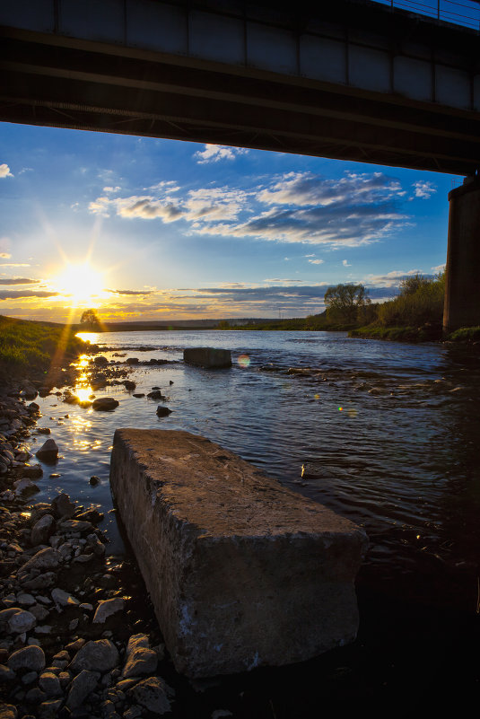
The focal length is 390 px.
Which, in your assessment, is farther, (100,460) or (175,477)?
(100,460)

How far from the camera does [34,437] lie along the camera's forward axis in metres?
7.11

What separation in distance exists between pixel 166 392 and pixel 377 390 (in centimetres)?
688

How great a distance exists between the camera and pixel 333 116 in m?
19.1

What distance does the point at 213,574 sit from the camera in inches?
82.8

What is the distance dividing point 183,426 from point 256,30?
647 inches

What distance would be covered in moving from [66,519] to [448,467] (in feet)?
16.5

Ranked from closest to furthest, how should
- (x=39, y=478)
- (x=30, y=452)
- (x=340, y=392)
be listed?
(x=39, y=478), (x=30, y=452), (x=340, y=392)

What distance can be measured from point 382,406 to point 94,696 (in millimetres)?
9404

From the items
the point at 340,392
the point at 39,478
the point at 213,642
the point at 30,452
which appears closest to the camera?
the point at 213,642

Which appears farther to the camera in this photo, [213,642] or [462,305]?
[462,305]

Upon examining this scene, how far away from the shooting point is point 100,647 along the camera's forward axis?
86.7 inches

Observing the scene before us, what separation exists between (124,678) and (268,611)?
0.83 m

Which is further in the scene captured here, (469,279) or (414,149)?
(469,279)

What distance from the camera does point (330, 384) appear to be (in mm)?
14484

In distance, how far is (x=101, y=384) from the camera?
14.9 metres

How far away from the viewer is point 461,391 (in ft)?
40.9

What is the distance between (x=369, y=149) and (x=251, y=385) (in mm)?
18674

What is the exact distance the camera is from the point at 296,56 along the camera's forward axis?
1627 centimetres

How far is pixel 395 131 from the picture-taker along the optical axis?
23828 mm

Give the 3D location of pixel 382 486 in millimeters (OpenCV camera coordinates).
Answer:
(1773, 1572, 4879)

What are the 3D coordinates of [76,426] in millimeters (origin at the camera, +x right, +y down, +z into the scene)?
(-3322, 1369, 7988)

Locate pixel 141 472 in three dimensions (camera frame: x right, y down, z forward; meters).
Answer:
(-0.82, 0.94, 3.27)
